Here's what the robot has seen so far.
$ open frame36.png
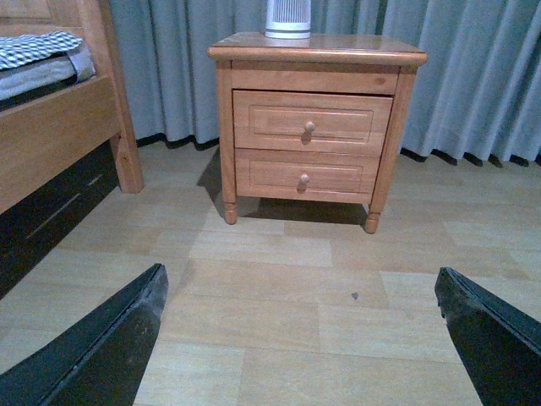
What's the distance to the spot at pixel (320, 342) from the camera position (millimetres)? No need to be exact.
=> 656 mm
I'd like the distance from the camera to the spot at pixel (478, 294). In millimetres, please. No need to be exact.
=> 84 mm
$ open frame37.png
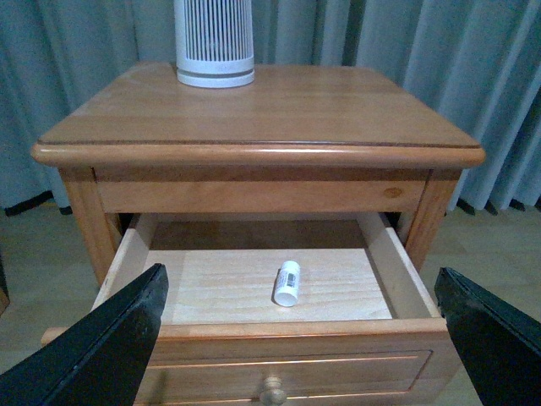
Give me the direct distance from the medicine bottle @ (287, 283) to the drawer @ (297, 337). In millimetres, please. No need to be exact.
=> 151 mm
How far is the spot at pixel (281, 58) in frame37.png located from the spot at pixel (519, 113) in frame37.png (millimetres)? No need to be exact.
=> 753 mm
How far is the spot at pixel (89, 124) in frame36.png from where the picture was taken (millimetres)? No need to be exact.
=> 816 mm
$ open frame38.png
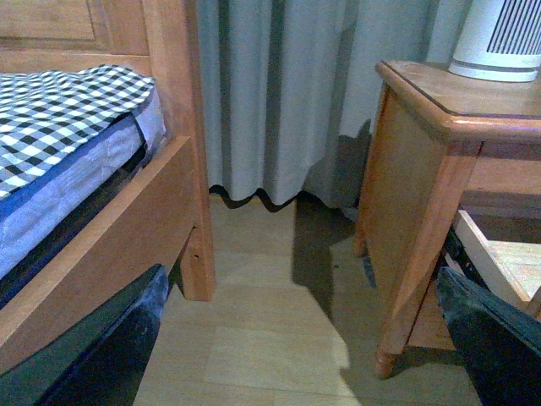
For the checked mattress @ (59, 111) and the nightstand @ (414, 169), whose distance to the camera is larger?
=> the nightstand
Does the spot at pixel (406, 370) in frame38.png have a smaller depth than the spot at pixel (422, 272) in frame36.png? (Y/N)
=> Y
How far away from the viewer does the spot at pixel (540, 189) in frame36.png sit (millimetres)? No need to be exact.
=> 1236 mm
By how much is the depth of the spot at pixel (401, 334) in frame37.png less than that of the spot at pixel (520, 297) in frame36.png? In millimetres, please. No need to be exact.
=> 476 mm
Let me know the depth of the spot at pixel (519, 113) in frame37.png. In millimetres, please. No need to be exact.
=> 1006 mm
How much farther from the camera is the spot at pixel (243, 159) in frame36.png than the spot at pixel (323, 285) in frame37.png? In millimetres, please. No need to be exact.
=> 403 mm
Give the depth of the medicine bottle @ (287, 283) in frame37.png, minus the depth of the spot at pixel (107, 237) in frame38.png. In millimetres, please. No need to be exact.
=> 122 mm
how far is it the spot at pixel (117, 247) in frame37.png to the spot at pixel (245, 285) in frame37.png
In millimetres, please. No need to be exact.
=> 172 mm
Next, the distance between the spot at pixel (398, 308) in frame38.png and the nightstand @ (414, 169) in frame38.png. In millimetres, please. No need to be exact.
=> 207 mm
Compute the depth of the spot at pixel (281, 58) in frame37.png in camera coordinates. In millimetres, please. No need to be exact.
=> 815 mm
